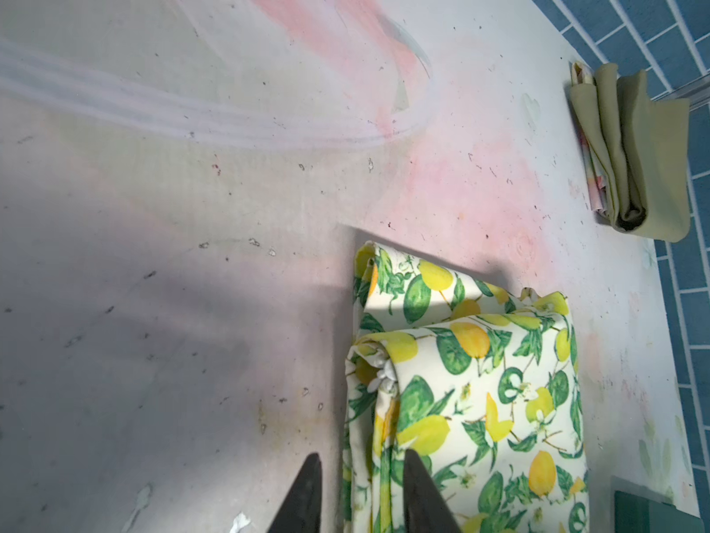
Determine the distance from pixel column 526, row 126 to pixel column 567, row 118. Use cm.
11.6 centimeters
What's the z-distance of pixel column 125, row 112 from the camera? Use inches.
4.9 inches
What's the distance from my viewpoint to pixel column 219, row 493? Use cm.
11.5 centimeters
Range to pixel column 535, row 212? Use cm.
30.2 centimeters
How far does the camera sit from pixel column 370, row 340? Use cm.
13.2 centimeters
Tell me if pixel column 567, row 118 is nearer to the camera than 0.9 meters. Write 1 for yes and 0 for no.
1
